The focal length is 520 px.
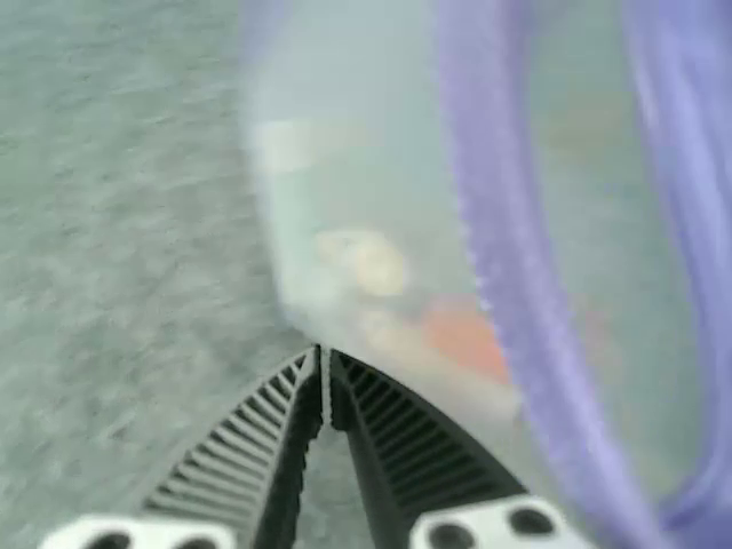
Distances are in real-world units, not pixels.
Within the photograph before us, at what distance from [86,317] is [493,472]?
0.230m

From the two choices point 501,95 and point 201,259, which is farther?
point 501,95

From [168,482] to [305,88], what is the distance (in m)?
0.276

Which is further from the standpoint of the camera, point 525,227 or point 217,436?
point 525,227

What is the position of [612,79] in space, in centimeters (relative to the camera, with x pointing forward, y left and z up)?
(34.7, -16.6, 13.1)

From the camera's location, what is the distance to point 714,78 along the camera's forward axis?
35.7 centimetres

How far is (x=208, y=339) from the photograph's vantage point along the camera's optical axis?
0.844 ft

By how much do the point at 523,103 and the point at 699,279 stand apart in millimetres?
149

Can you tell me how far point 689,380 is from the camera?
27.8 centimetres

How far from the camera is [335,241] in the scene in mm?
268

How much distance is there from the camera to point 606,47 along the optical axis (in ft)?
1.170

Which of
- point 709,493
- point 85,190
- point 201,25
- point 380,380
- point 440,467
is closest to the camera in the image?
point 440,467

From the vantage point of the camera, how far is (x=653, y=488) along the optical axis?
0.789ft

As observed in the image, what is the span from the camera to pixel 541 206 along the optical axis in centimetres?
30.1

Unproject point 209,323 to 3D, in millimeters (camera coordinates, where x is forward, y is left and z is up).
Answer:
(260, 78, -24)

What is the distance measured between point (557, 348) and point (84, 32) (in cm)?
32.7

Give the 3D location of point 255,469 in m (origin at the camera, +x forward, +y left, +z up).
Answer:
(0.089, 0.019, -0.033)

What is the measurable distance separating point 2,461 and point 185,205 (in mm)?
146

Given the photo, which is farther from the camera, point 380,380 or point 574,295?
point 574,295

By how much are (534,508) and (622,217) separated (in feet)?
0.902

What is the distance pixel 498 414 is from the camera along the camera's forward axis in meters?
0.252

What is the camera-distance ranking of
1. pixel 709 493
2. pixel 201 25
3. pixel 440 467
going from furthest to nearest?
pixel 201 25 > pixel 709 493 > pixel 440 467

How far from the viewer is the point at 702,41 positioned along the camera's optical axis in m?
0.369
